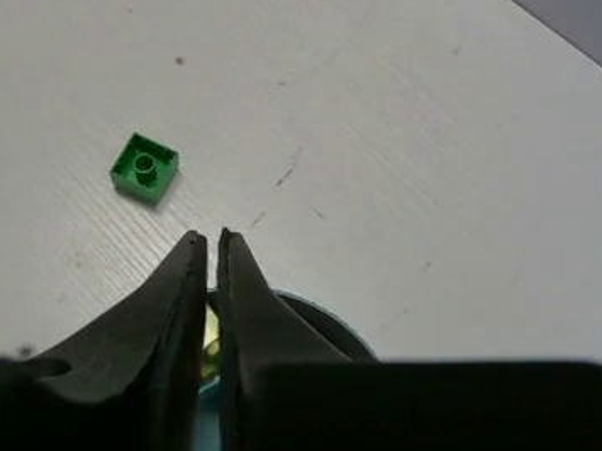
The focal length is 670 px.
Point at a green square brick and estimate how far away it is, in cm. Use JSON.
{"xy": [144, 168], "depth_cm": 42.4}
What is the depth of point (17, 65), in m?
0.459
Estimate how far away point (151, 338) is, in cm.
8.8
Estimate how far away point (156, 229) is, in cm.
41.7
